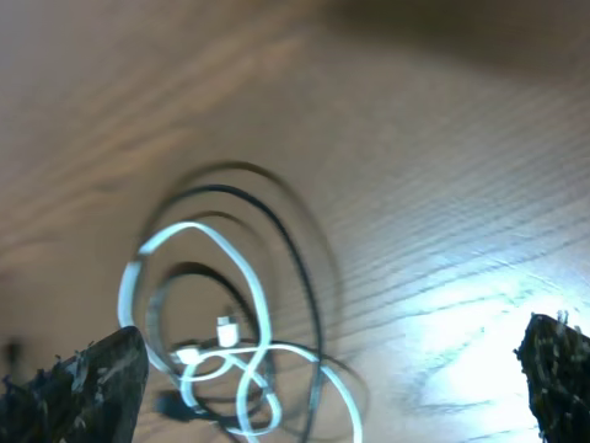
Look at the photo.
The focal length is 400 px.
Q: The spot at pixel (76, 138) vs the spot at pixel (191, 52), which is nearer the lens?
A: It looks like the spot at pixel (191, 52) is nearer.
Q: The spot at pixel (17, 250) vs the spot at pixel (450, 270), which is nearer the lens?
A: It looks like the spot at pixel (450, 270) is nearer.
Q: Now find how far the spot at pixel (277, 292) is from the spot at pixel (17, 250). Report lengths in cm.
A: 24.8 centimeters or so.
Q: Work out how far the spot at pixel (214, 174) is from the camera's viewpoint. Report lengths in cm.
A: 26.6 centimeters from the camera.
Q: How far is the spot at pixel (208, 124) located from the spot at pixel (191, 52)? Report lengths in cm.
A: I'd say 4.5 centimeters.
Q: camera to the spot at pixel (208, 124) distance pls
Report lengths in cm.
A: The camera is 25.9 centimeters from the spot at pixel (208, 124).
